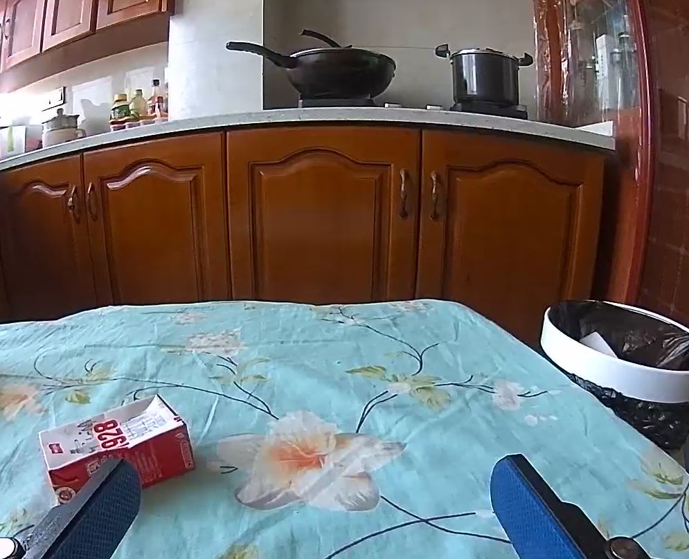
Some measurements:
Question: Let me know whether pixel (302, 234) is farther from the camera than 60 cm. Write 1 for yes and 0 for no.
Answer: 1

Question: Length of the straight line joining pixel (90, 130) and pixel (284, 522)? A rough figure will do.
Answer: It comes to 189 cm.

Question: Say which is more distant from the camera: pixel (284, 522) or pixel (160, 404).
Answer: pixel (160, 404)

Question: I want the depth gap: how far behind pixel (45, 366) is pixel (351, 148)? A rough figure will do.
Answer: Looks like 61 cm.

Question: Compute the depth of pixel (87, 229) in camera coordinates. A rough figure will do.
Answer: Around 107 cm.

